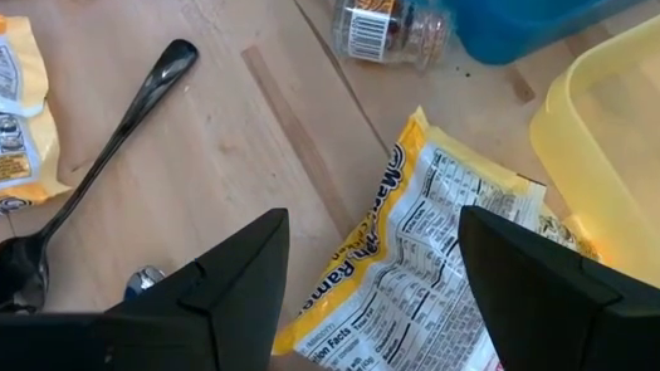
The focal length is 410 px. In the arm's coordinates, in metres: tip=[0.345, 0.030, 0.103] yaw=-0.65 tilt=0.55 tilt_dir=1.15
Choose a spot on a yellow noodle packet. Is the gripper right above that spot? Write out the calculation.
Yellow noodle packet: pixel (428, 276)
Spot straight below the gripper: (391, 232)
Gap right in the picture ≈ 0.015 m
Gap up in the picture ≈ -0.018 m
Picture right, in the arm's axes = (cos(yaw), sin(yaw)) = (cos(-0.65), sin(-0.65)) = (0.796, -0.605)
Picture up, in the arm's axes = (-sin(yaw), cos(yaw)) = (0.605, 0.796)
Move = gap right × picture right + gap up × picture up = 0.015 × (0.796, -0.605) + (-0.018) × (0.605, 0.796) = (0.001, -0.023) m
New position = tip + move = (0.345, 0.030) + (0.001, -0.023) = (0.346, 0.007) m
Length of the move = √(0.001² + (-0.023)²) = 0.023 m
Lined up (within 0.02 m)? 0.023 ≥ 0.02, so no
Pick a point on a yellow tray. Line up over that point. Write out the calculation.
Yellow tray: pixel (648, 151)
Spot straight below the gripper: (391, 232)
Gap right in the picture ≈ 0.136 m
Gap up in the picture ≈ 0.041 m
Picture right, in the arm's axes = (cos(yaw), sin(yaw)) = (cos(-0.65), sin(-0.65)) = (0.796, -0.605)
Picture up, in the arm's axes = (-sin(yaw), cos(yaw)) = (0.605, 0.796)
Move = gap right × picture right + gap up × picture up = 0.136 × (0.796, -0.605) + 0.041 × (0.605, 0.796) = (0.133, -0.050) m
New position = tip + move = (0.345, 0.030) + (0.133, -0.050) = (0.478, -0.020) m
Length of the move = √(0.133² + (-0.050)²) = 0.142 m
Lined up to begin with (within 0.02 m)? 0.142 ≥ 0.02, so no
